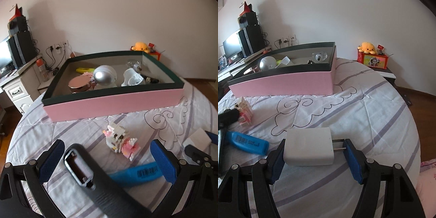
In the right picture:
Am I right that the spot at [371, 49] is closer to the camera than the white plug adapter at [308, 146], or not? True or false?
False.
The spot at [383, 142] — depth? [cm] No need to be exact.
11cm.
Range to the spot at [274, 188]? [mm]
75mm.
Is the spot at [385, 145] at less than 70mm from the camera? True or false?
False.
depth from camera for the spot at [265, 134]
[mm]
128mm.
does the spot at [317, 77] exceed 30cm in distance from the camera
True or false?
False.
